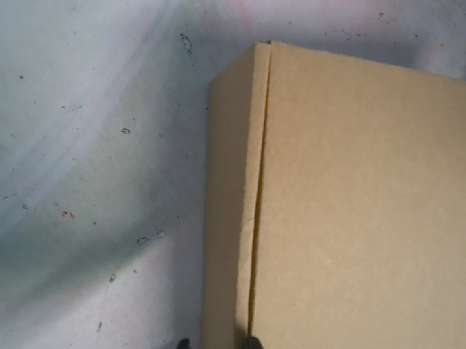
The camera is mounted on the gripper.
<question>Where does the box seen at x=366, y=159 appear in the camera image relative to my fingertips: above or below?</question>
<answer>In the camera image, the box seen at x=366, y=159 is above the fingertips.</answer>
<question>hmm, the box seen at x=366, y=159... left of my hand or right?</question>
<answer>Right, that's it.</answer>
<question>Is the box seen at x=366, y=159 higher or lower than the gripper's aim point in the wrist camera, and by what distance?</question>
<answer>5.1 centimeters up.</answer>
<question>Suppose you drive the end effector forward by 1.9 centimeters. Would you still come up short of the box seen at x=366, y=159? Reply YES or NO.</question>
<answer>YES</answer>
